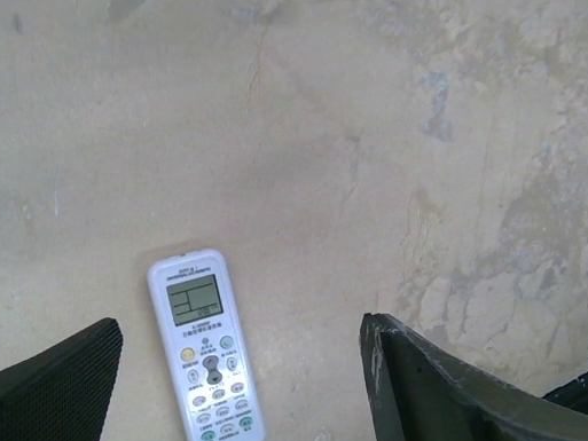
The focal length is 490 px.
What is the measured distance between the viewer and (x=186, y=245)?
1.043 feet

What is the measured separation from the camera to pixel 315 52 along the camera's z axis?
36.0 centimetres

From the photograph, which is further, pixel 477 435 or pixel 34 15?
pixel 34 15

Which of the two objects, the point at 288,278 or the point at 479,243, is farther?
the point at 479,243

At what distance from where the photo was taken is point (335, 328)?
0.356 m

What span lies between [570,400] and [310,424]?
9.81 inches

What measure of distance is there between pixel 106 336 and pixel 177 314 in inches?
6.56

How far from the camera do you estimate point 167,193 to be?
1.034ft

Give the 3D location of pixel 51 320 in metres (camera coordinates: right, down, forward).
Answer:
(-0.146, 0.060, 0.285)

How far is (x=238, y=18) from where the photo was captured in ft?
1.112

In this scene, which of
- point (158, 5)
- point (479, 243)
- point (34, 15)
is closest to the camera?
point (34, 15)

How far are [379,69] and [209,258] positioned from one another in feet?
0.644

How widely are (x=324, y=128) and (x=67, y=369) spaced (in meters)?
0.281

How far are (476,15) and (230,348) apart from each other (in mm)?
332

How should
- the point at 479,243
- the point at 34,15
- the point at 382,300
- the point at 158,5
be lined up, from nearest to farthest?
the point at 34,15 → the point at 158,5 → the point at 382,300 → the point at 479,243

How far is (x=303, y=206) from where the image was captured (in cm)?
35.1

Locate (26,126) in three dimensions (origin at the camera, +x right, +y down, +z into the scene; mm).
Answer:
(-158, -56, 286)

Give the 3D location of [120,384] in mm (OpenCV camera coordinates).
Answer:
(-108, 102, 298)

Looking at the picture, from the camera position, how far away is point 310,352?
348 mm

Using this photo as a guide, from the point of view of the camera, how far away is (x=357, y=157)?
0.368m

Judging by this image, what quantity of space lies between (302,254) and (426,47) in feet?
0.638

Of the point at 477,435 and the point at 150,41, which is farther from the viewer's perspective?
the point at 150,41

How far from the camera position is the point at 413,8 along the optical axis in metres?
0.393
